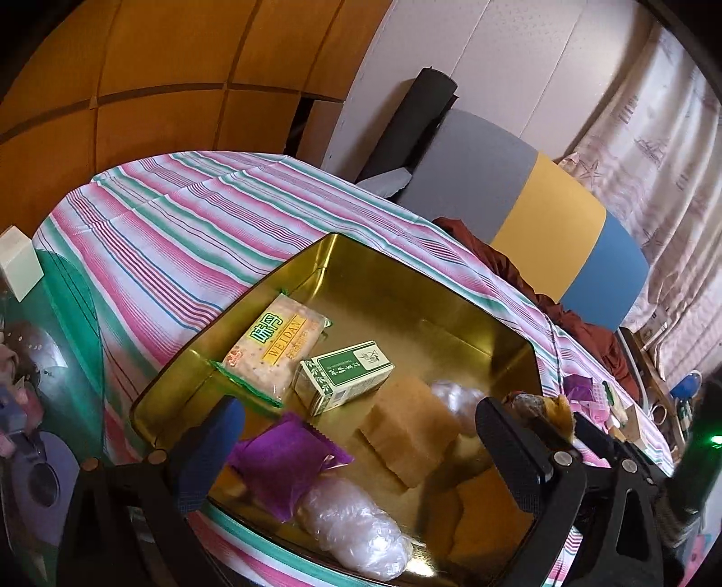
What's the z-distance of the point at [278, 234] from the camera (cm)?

34.2 cm from the camera.

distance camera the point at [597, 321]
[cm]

Maybe 86.0 cm.

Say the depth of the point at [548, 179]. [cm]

It's roughly 75.4 cm from the lens.

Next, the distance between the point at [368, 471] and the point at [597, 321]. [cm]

Straight line: 122.8 cm.

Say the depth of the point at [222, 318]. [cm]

Its depth is about 16.5 cm.

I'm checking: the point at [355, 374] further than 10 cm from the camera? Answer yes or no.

Yes

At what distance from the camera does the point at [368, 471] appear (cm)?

17.4 cm, roughly.

